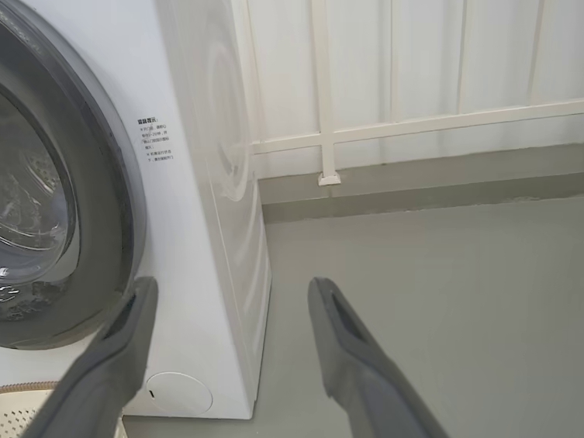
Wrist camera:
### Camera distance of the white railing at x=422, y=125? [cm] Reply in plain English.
Along the camera's viewing axis, the white railing at x=422, y=125 is 116.4 cm out.

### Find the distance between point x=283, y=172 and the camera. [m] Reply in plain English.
From the viewpoint of this photo, point x=283, y=172 is 1.252 m away.

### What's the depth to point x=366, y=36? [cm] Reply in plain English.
Measured from the camera, point x=366, y=36 is 108.8 cm away.

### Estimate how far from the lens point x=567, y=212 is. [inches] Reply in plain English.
Along the camera's viewing axis, point x=567, y=212 is 42.5 in out.

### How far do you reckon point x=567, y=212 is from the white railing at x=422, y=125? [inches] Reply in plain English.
The direct distance between point x=567, y=212 and the white railing at x=422, y=125 works out to 16.4 in.

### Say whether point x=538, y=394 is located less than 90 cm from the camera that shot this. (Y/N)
Y.

